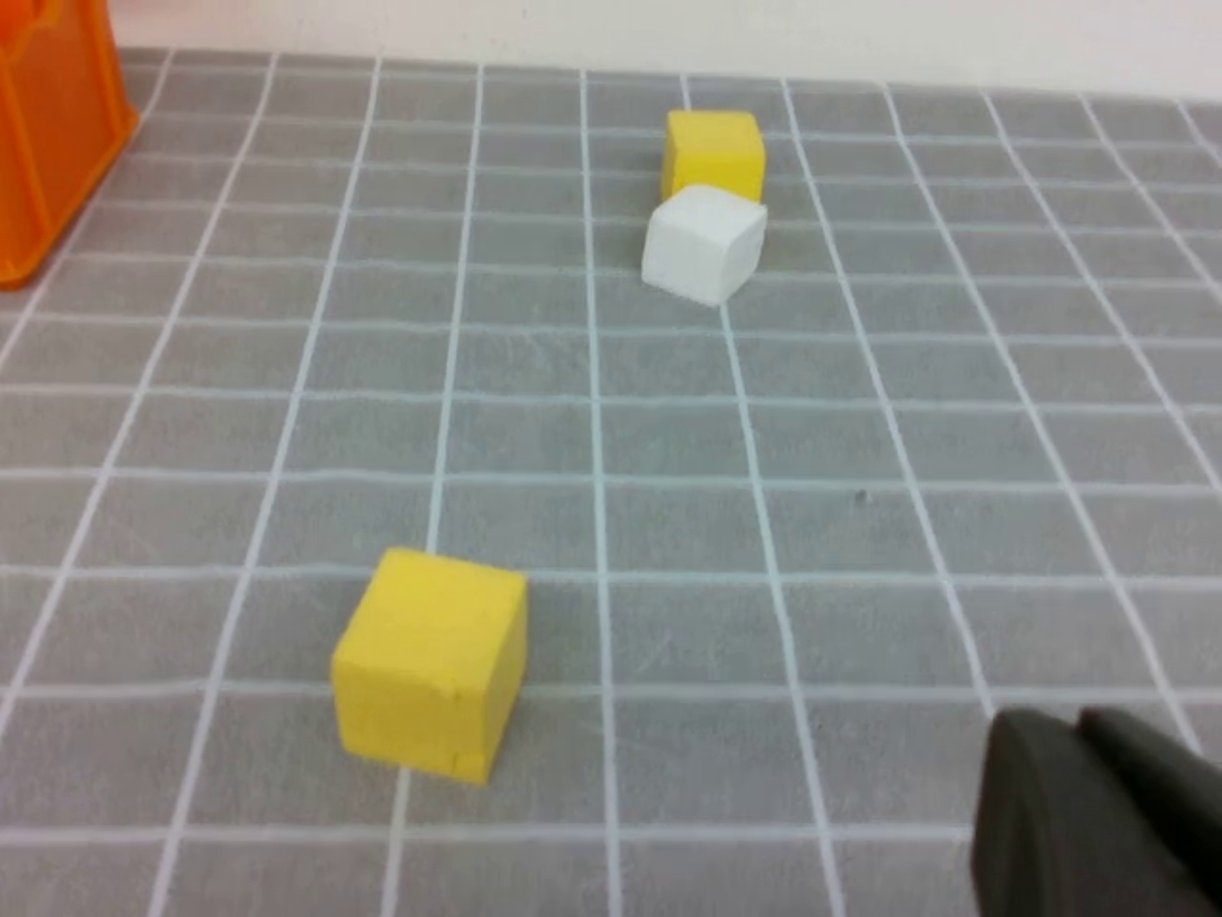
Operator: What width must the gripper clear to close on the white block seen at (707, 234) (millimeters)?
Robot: 44 millimeters
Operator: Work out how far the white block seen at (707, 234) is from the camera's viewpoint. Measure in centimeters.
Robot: 41.6 centimeters
